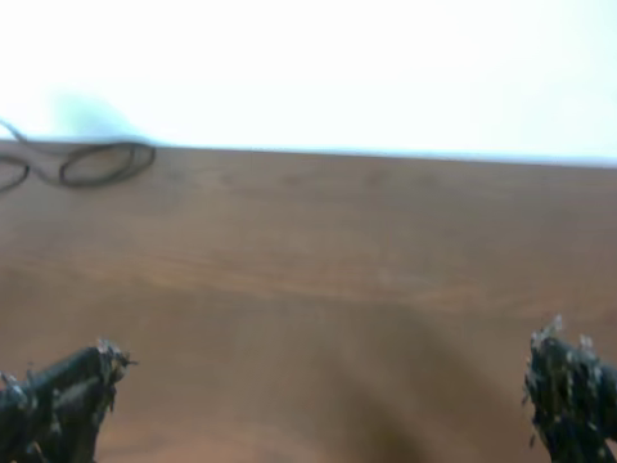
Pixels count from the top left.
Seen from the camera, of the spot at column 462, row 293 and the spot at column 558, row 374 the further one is the spot at column 462, row 293.
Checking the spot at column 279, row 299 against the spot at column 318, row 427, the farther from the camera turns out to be the spot at column 279, row 299.
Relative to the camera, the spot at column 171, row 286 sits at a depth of 0.509 metres.
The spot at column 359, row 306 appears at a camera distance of 0.477 metres.
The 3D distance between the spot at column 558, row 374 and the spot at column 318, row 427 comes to 0.325 metres.
